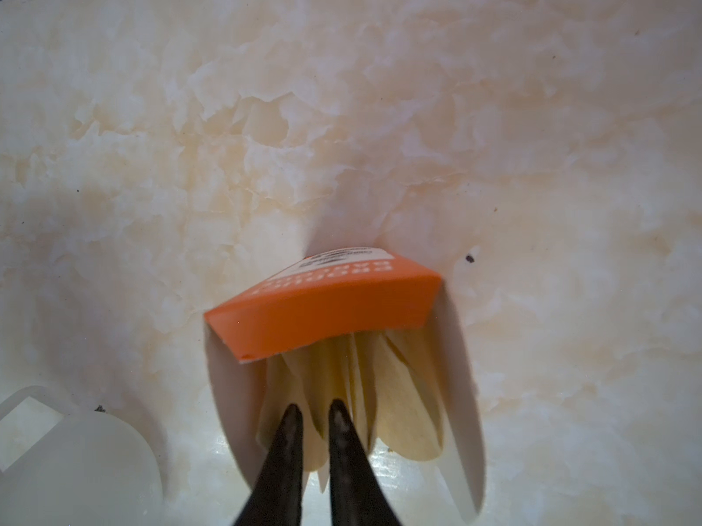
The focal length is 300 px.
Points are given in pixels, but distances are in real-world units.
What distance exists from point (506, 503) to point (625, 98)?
20.5 centimetres

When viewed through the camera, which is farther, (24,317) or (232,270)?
(24,317)

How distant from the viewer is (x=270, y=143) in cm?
17.3

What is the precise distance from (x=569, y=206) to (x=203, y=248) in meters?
0.209

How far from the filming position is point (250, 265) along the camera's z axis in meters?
0.183

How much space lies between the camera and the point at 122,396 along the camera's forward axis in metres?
0.204

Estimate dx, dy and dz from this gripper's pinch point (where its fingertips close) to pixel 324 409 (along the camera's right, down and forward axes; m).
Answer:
(0.004, -0.001, 0.004)

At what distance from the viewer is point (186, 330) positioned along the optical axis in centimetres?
19.2

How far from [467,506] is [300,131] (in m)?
0.226

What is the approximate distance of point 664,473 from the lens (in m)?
0.173

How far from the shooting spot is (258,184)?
0.580ft

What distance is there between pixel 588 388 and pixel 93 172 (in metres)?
0.328

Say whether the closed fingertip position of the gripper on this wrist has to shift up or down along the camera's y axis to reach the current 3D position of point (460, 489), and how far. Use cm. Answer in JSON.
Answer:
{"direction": "down", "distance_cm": 7.5}

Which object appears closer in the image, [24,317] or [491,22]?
[491,22]

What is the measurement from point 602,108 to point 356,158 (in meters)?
0.119

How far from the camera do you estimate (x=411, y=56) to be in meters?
0.161

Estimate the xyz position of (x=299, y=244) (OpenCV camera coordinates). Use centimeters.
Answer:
(-3.3, -1.1, 17.8)

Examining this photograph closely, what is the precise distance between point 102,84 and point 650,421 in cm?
37.1

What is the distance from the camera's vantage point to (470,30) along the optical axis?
0.158 metres

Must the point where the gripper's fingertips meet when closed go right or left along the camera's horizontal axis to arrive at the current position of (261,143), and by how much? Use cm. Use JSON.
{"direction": "left", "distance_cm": 4.2}

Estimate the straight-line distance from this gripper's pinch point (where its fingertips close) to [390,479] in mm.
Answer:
125

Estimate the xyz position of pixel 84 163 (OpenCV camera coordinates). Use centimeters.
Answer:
(-19.3, -6.7, 18.7)

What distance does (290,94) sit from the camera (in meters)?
0.169

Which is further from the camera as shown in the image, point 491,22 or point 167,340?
point 167,340

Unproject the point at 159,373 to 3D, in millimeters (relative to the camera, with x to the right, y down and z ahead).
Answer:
(-138, 74, 198)
